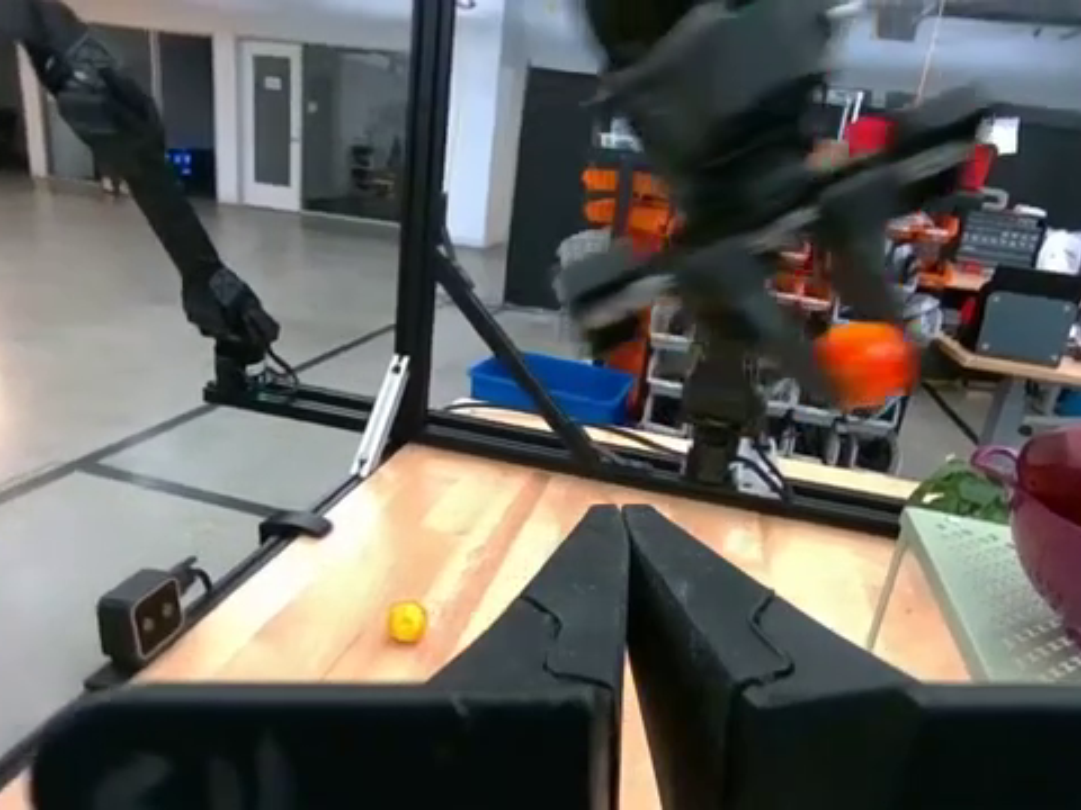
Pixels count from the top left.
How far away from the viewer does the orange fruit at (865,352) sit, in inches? ~10.6 in
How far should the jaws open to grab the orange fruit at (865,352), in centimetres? ~2.9 cm
